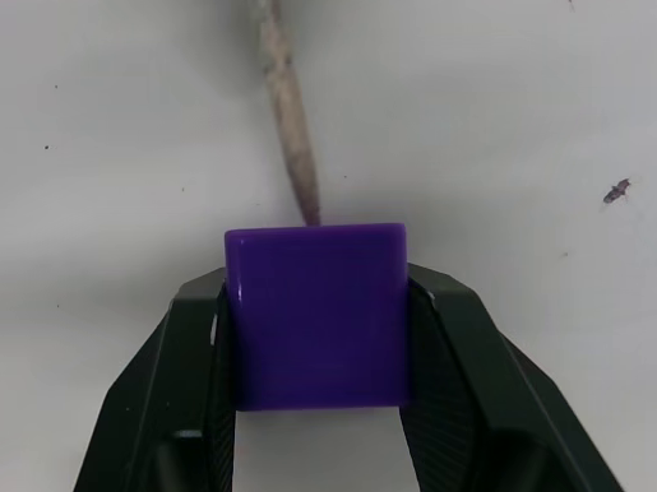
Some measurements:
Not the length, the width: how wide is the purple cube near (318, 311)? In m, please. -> 0.027 m.
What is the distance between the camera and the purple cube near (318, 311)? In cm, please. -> 7.8 cm.
